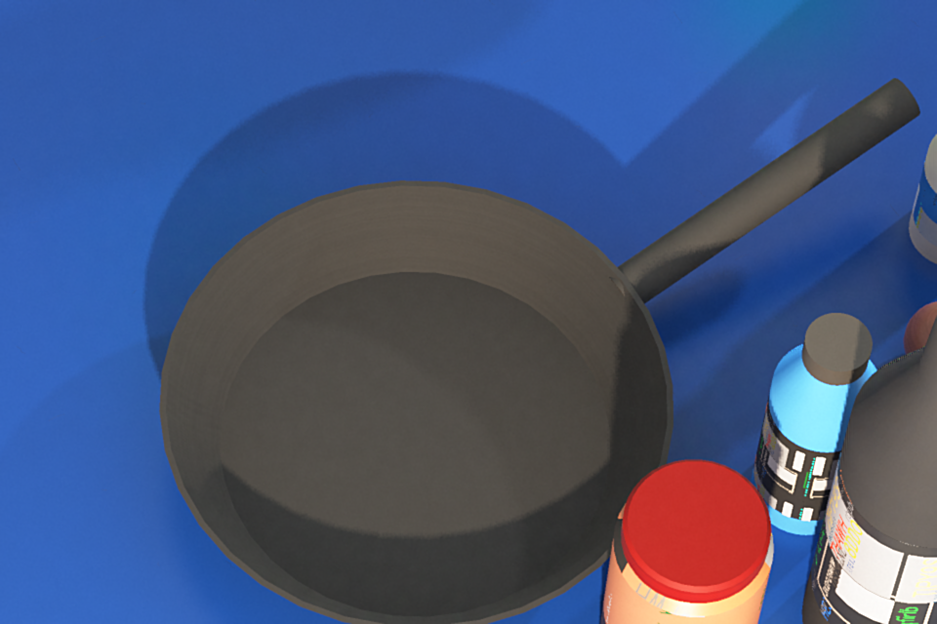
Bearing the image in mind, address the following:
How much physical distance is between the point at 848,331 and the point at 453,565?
225 mm

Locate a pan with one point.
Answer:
(442, 387)

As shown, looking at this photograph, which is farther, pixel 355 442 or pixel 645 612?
pixel 355 442

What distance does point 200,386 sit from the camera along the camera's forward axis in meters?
1.76

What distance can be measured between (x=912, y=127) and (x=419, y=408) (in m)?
0.30

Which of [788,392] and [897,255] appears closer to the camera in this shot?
[788,392]

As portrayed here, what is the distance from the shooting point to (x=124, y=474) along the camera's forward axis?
1765mm

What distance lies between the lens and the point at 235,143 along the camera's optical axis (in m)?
1.86

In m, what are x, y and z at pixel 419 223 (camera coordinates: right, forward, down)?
(-0.024, 1.808, -0.043)

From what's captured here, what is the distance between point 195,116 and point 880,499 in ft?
1.52

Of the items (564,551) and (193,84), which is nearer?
(564,551)

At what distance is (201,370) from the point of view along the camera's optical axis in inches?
69.55

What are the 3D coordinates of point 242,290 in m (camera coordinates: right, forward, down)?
(-0.108, 1.785, -0.010)

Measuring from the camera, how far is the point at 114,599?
1.73m

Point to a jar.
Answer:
[690,549]

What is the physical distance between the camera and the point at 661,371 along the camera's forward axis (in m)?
1.75

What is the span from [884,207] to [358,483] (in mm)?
305

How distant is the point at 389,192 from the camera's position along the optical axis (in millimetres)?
1798

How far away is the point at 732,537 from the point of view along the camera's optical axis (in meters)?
1.62
